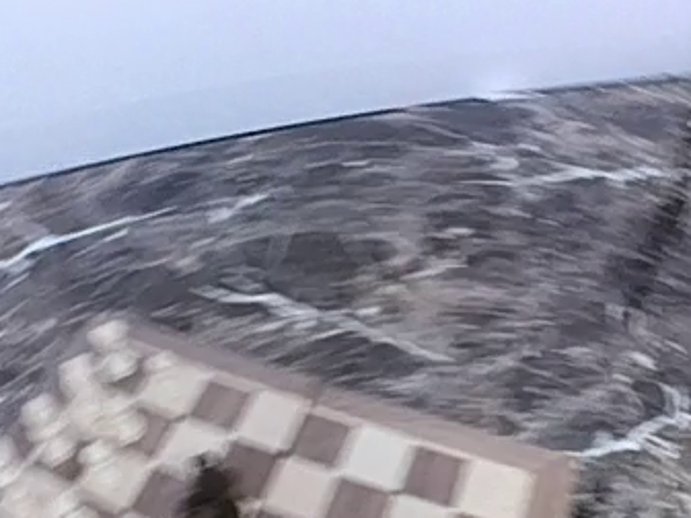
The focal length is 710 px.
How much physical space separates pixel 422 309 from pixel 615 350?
0.432 feet

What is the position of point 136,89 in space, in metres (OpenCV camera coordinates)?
(-0.176, -0.144, 0.570)

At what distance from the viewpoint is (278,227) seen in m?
0.510

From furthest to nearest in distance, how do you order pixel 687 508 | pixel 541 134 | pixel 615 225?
pixel 541 134 → pixel 615 225 → pixel 687 508

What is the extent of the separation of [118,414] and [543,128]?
1.540 feet

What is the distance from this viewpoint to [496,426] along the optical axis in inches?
15.43

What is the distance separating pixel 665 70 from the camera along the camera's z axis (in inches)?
30.78

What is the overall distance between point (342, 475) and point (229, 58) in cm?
38.6

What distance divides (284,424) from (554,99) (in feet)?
1.571

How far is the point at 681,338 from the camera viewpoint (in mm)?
451

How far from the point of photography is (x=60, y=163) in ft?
1.913

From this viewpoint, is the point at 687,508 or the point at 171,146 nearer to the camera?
the point at 687,508

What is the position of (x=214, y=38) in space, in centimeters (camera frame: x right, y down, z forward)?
(-10.9, -18.6, 56.7)

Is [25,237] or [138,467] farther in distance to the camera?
[25,237]

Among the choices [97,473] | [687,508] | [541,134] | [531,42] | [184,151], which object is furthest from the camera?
[531,42]

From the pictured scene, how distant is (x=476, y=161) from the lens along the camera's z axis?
0.590 metres

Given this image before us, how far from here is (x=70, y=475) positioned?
32.4 centimetres

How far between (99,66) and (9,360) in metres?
0.262

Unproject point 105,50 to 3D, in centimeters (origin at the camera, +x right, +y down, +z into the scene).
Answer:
(-19.4, -17.1, 53.7)

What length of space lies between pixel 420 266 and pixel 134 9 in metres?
0.302

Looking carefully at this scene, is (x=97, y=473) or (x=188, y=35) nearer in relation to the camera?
(x=97, y=473)

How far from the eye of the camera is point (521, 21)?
0.667m

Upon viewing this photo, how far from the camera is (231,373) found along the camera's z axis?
381mm
